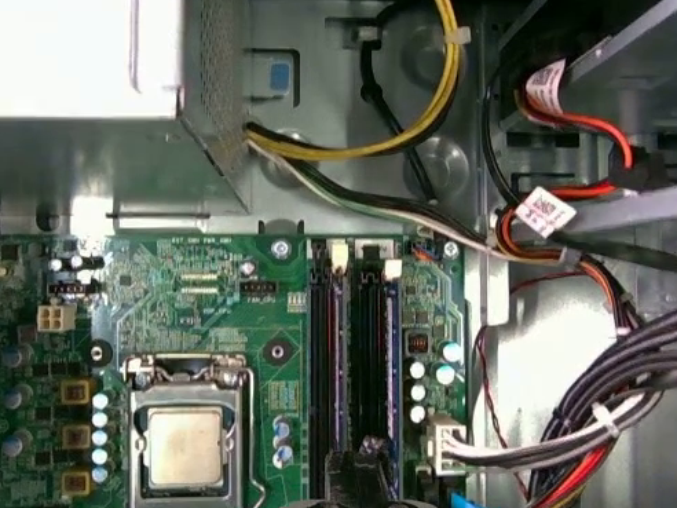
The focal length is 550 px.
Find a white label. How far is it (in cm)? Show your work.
Pixel: (544, 211)
Endpoints: (528, 197), (562, 227)
Span in the image = sqrt((562 - 528)^2 + (227 - 197)^2) = 45 px
Actual span ≈ 1.4 cm
Depth = focal length * actual span / span in the image = 550 * 1.4 / 45 = 17.1 cm
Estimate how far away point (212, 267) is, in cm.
23.0
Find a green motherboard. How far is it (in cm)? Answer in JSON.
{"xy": [109, 391], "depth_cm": 22.4}
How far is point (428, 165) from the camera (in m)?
0.247
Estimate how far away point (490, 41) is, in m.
0.244
